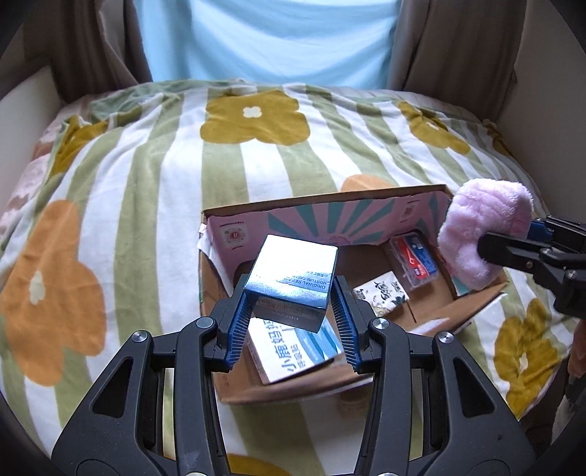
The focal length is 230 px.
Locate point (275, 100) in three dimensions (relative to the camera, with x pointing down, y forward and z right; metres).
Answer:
(-0.318, 0.515, -0.045)

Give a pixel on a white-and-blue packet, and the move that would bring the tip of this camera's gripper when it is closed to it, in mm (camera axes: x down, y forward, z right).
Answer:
[293,357], offset (88, 51, 0)

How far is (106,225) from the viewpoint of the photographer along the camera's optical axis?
0.766ft

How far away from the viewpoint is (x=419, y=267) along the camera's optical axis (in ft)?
0.851

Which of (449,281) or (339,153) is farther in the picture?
(339,153)

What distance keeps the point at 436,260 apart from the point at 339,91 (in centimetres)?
63.4

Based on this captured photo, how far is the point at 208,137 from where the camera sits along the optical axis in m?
0.416

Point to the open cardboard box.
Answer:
(278, 394)

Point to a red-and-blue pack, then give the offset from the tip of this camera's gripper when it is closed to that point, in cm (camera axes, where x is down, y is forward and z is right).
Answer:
(416, 262), offset (1.5, 13.3, 16.3)

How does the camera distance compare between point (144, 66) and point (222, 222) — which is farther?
point (144, 66)

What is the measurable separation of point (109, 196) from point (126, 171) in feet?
0.182

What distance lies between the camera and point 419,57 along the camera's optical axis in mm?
631

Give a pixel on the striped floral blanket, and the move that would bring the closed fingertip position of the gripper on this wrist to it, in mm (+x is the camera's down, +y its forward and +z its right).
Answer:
[147, 176], offset (-110, 162, -227)

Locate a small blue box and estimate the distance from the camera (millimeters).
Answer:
[293,284], 95 millimeters

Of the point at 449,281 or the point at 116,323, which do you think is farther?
the point at 449,281

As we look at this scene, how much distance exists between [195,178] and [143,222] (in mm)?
104

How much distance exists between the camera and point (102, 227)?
0.754ft

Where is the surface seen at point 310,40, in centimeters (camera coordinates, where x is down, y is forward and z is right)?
(-75.8, 70.1, 7.1)

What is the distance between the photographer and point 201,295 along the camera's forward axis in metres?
0.155

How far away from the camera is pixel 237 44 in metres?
0.663

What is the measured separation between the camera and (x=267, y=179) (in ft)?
1.128

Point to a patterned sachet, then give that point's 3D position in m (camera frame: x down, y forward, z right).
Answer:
[381,295], at (0.083, 0.242, 0.104)

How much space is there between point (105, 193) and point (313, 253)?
334mm
